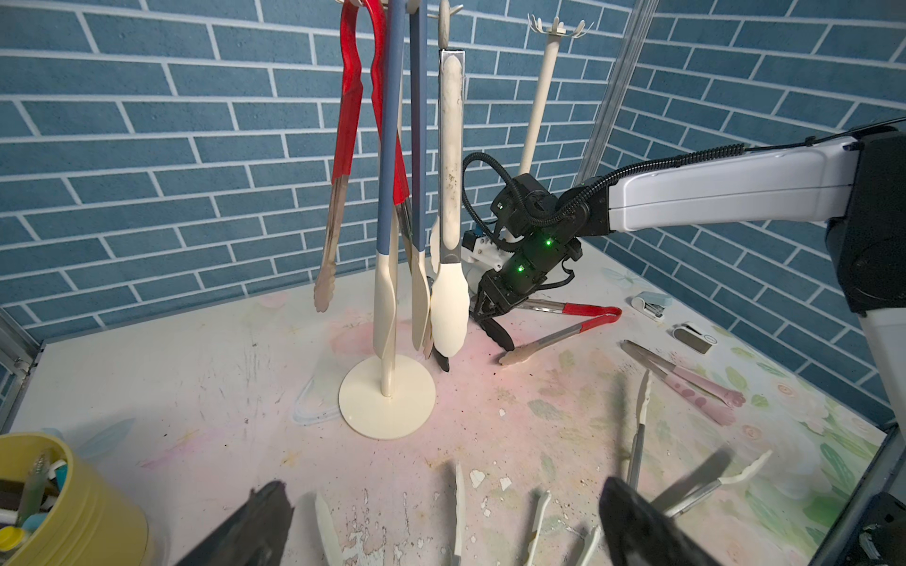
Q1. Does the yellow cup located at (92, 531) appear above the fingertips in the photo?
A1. No.

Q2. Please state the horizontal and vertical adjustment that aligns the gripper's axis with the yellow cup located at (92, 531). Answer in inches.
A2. The in-plane displacement from the gripper axis to the yellow cup located at (92, 531) amounts to 10.0 inches left and 6.0 inches down.

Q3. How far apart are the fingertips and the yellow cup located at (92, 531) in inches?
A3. Around 12.0 inches to the yellow cup located at (92, 531).

